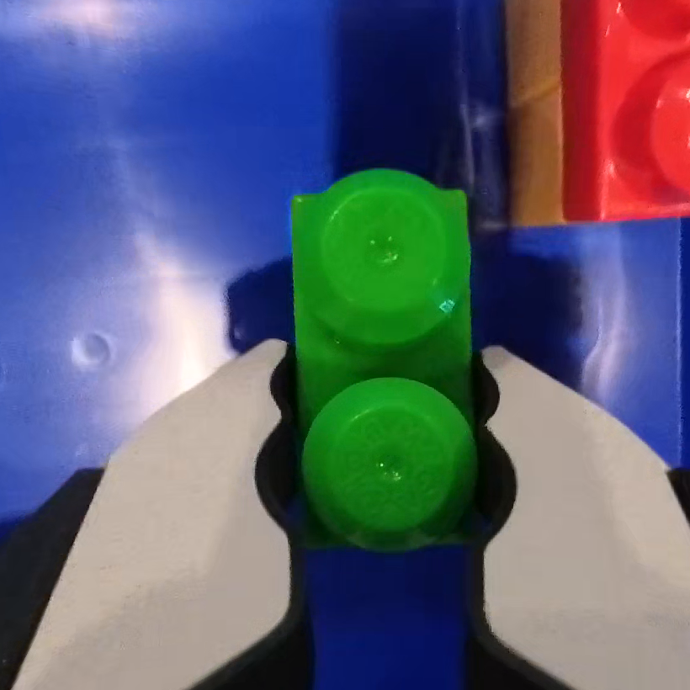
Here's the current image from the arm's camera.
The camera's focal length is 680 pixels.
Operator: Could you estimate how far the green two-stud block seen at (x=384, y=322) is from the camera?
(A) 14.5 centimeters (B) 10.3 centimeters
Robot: (B)
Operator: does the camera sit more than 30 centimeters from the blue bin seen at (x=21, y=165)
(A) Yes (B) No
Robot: (B)
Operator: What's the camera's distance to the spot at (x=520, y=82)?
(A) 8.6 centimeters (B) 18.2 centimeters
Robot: (B)
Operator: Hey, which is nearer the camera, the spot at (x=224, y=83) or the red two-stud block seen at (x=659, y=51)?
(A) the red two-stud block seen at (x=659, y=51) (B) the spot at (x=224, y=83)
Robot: (A)
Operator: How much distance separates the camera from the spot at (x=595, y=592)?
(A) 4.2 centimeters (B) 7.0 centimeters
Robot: (B)
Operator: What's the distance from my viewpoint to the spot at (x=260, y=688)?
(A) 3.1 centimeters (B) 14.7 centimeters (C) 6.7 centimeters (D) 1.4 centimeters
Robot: (C)
